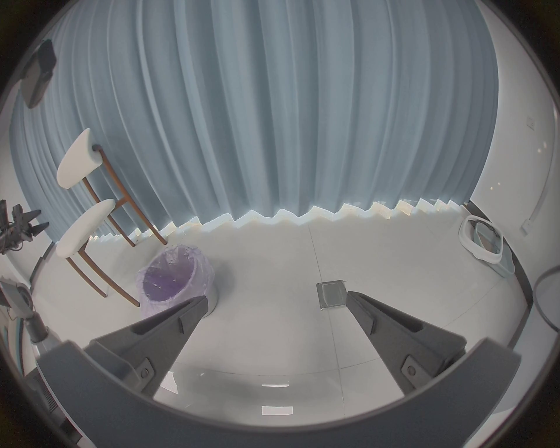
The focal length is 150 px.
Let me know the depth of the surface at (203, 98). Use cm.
44.3 cm
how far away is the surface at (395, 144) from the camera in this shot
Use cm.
53.9 cm
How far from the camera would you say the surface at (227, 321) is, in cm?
50.7 cm
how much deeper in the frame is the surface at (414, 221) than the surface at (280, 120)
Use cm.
18.8 cm
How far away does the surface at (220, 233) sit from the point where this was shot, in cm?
86.2 cm
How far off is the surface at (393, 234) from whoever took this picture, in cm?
69.2 cm
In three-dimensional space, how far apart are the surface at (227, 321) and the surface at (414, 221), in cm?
112.7 cm
